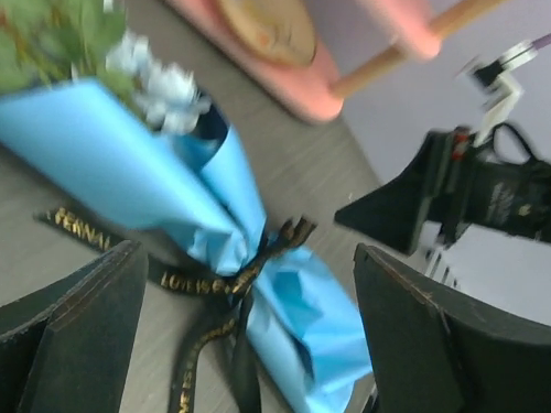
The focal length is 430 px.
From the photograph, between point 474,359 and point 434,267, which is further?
point 434,267

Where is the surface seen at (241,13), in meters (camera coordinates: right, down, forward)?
(-0.043, -0.245, 0.542)

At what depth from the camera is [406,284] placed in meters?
0.103

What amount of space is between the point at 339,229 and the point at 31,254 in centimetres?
40.3

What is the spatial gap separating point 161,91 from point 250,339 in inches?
9.21

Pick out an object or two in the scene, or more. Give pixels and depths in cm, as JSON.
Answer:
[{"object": "wrap", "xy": [127, 164], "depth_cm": 29.3}]

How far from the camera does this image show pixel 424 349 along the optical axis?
9.0 centimetres

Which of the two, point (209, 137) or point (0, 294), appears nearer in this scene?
point (0, 294)

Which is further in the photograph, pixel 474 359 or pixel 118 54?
pixel 118 54

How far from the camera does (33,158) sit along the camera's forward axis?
11.55 inches

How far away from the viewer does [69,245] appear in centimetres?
33.3

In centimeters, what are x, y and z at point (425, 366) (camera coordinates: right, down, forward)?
(3.1, 3.3, 9.0)

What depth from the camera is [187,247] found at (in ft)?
1.202

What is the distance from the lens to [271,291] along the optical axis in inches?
15.65

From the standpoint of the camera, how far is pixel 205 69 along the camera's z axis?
1.703ft

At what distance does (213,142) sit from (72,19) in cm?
14.6

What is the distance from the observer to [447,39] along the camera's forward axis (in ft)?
2.137

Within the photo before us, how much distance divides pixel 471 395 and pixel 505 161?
1.010ft
